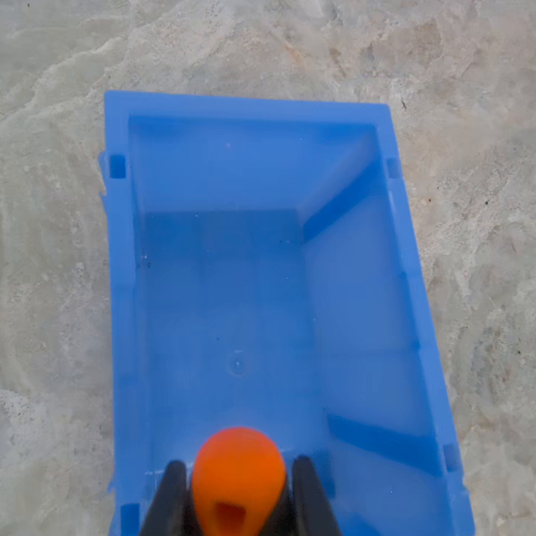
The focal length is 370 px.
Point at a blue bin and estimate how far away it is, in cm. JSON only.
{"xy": [273, 324], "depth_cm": 27.7}
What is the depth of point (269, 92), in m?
0.33
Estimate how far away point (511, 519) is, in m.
0.29
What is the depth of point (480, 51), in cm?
39.3
